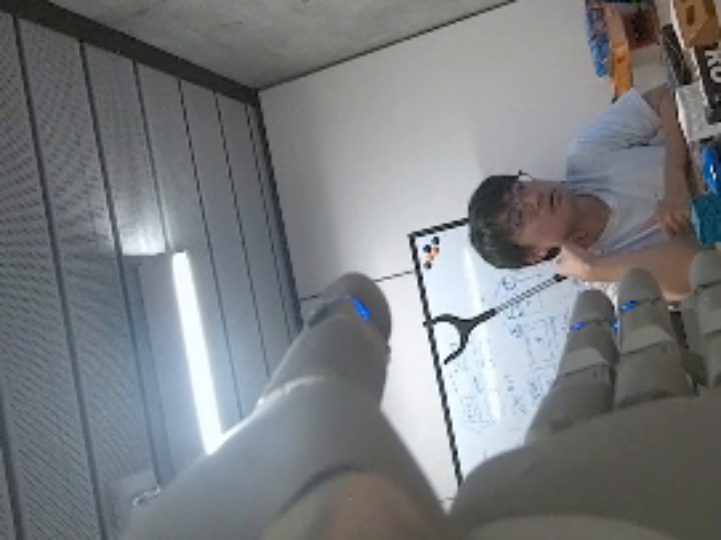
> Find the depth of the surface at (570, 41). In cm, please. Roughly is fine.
223cm
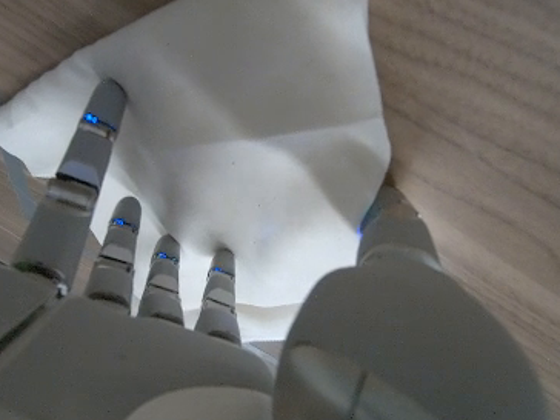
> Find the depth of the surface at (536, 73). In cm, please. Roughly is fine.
10cm
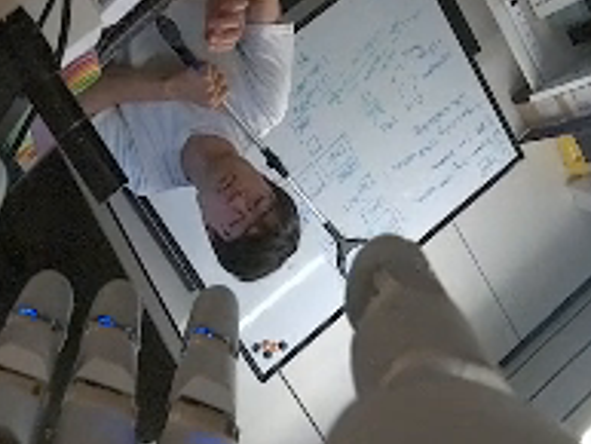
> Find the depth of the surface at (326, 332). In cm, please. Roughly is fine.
244cm
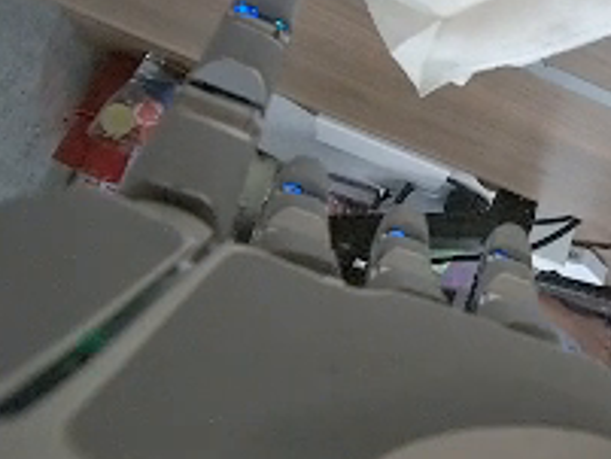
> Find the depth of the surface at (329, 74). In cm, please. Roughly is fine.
52cm
